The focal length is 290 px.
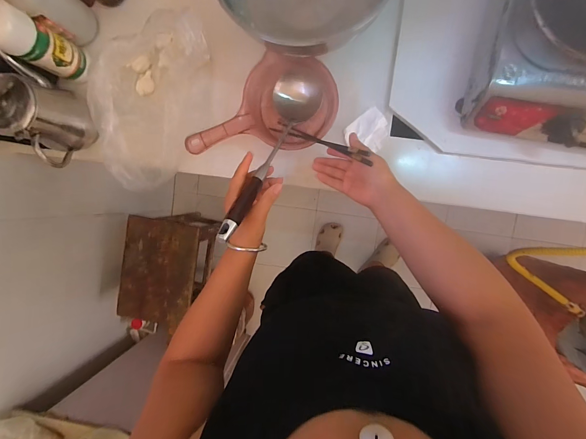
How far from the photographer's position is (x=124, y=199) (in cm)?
109.6

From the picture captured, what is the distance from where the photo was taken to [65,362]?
972 mm

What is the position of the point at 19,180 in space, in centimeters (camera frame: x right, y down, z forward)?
(-70.7, -10.2, 75.0)

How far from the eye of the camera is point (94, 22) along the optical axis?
613 mm

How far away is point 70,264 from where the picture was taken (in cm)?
96.2

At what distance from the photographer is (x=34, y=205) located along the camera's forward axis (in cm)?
81.3

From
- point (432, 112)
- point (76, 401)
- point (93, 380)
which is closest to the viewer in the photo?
point (432, 112)

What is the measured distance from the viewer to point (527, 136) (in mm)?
496

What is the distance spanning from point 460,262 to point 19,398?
4.002ft

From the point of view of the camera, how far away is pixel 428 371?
0.57 m

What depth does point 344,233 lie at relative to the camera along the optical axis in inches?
53.25

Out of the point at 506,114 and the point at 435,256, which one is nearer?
the point at 435,256

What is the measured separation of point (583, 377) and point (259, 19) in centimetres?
130.1

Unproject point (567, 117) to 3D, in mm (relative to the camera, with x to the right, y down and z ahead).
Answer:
(426, -158, 448)

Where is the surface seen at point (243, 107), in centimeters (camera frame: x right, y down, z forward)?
(-8.9, -20.3, 52.0)

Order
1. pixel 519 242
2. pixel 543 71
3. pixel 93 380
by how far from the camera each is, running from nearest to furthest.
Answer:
pixel 543 71
pixel 93 380
pixel 519 242

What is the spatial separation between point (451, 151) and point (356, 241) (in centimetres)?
81.0

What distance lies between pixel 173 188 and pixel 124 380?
2.689 feet

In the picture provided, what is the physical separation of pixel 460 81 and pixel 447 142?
111mm

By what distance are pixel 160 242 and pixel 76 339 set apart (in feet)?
1.54

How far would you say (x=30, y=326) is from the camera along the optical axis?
87.6 centimetres

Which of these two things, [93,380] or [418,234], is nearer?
[418,234]

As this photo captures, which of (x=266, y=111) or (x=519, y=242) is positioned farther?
(x=519, y=242)
